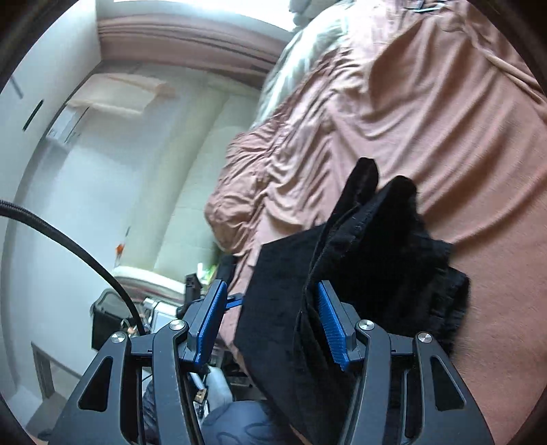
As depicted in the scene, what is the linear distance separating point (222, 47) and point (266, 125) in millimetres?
903

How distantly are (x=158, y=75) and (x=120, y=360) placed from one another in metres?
1.83

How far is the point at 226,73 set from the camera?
1304 millimetres

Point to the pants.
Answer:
(376, 260)

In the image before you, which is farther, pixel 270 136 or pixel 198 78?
pixel 198 78

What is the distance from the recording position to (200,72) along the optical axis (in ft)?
4.22

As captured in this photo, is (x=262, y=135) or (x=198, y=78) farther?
(x=198, y=78)

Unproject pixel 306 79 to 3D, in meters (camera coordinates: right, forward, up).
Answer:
(0.123, 0.607, 0.508)

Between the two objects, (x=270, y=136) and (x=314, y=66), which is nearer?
(x=314, y=66)

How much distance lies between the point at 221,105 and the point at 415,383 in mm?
1639

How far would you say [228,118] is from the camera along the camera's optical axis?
1313 millimetres

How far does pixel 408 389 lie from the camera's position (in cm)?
5.0

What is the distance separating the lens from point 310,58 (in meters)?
0.57

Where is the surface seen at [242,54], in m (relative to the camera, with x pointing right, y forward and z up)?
(-0.187, 1.119, 1.185)

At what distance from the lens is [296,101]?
2.151ft

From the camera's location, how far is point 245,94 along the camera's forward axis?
137.7 cm

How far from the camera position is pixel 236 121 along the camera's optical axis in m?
1.32

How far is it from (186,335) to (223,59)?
169.1 cm
